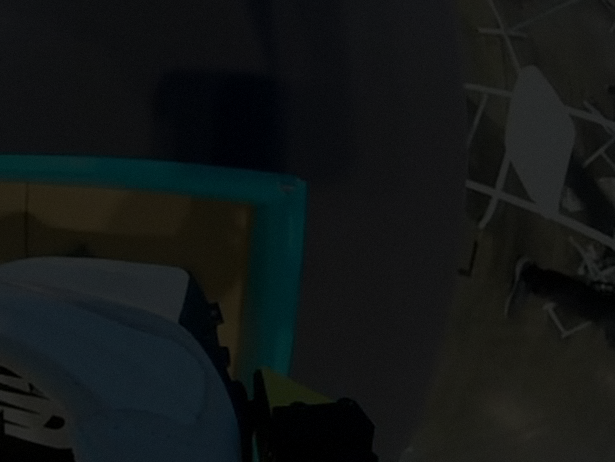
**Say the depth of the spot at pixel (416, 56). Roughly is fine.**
About 34 cm.

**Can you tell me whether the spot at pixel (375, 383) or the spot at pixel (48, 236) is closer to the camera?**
The spot at pixel (48, 236).

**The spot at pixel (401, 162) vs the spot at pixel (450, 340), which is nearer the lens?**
The spot at pixel (401, 162).

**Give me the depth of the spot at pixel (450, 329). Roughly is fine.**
About 136 cm.

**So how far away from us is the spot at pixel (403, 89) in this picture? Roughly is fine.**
About 34 cm.

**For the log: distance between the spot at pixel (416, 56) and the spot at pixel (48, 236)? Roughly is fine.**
About 42 cm.

